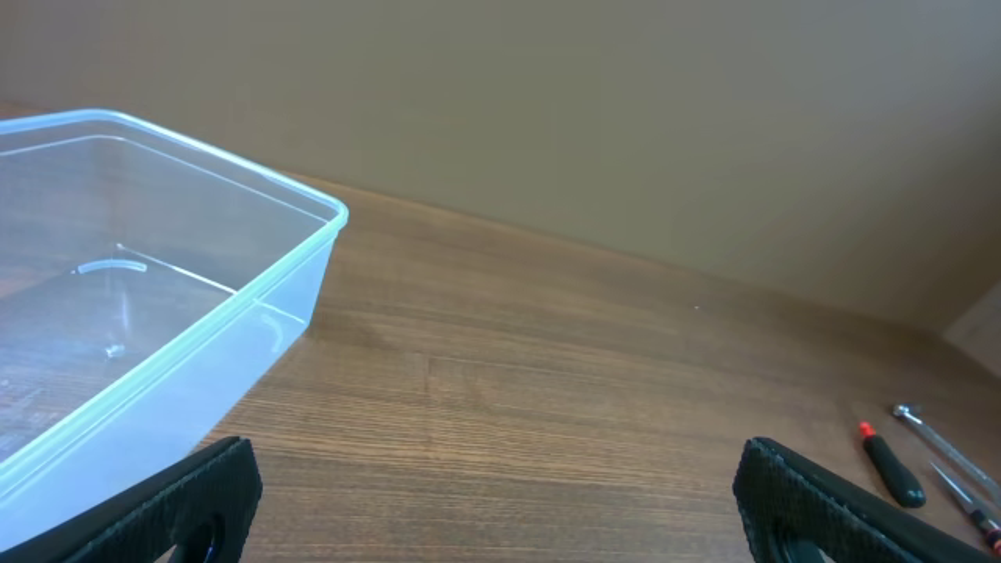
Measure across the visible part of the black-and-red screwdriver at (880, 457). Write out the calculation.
Physical span ~ 9.0 cm
Edge pixels: (857, 430), (920, 506)
Span in pixels = sqrt((920 - 857)**2 + (506 - 430)**2) = 99 px
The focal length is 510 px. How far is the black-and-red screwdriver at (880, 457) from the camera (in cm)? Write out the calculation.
Distance from the camera = focal length * physical span / span in pixels = 510 * 9.0 / 99 = 46.4 cm
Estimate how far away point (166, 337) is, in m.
0.317
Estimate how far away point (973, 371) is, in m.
0.789
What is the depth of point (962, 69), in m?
0.623
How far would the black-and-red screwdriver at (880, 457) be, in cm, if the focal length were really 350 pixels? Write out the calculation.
Distance from the camera = focal length * physical span / span in pixels = 350 * 9.0 / 99 = 31.8 cm
